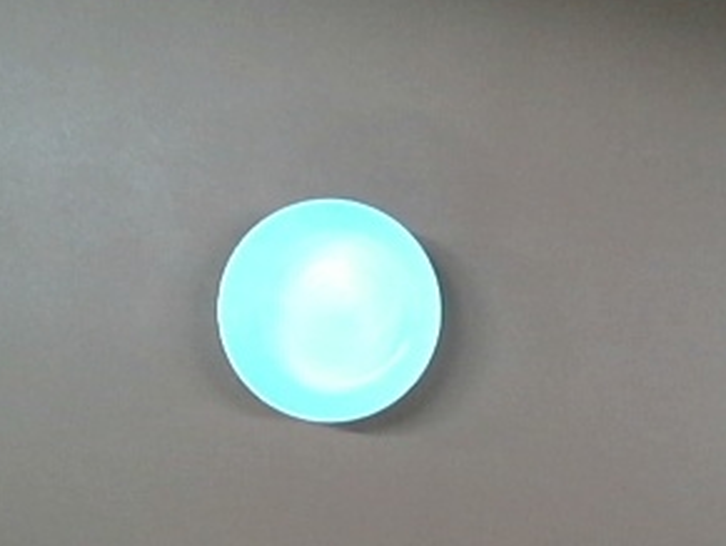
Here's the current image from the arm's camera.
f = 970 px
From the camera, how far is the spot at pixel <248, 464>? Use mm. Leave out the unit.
566
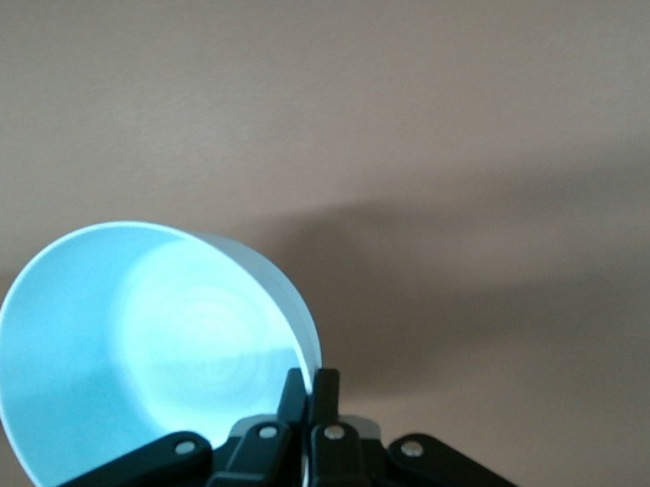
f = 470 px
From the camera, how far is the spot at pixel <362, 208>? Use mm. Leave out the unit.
277
